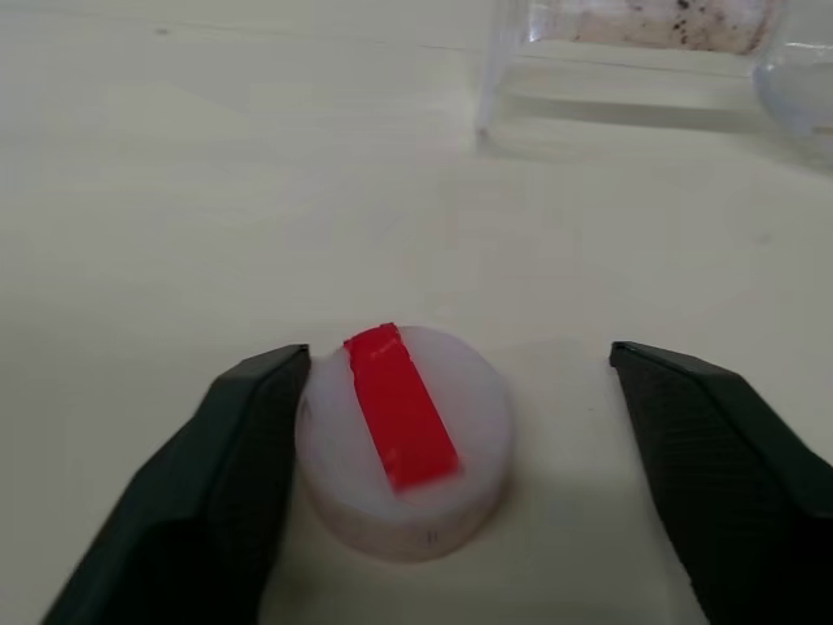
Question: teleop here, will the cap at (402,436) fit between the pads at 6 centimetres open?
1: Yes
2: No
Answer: 1

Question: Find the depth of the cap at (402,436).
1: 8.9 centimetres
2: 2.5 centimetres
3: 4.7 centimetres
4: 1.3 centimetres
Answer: 1

